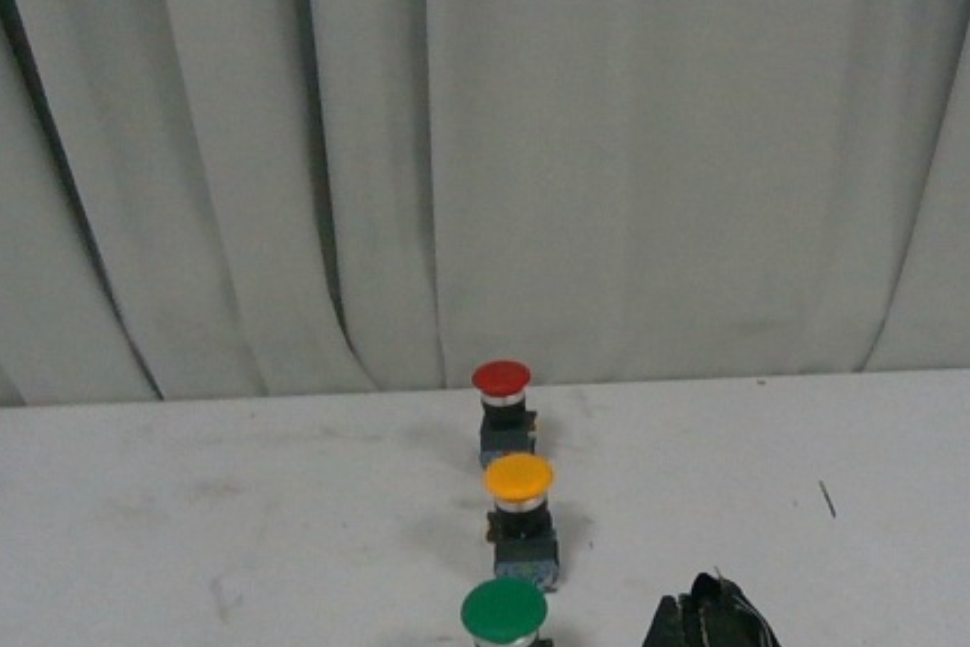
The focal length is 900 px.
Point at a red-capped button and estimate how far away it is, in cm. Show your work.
Pixel: (497, 378)
Edges: (472, 378), (528, 378)
Size in pixels = 528 - 472 = 56 px
Actual size ≈ 3.6 cm
Depth = focal length · actual size / size in pixels = 900 · 3.6 / 56 = 57.9 cm
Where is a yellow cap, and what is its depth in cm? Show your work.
Pixel: (517, 479)
Edges: (486, 478), (551, 478)
Size in pixels = 551 - 486 = 65 px
Actual size ≈ 3.5 cm
Depth = focal length · actual size / size in pixels = 900 · 3.5 / 65 = 48.5 cm
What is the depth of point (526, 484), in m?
0.473
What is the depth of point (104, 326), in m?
0.663
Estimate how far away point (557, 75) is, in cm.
55.6
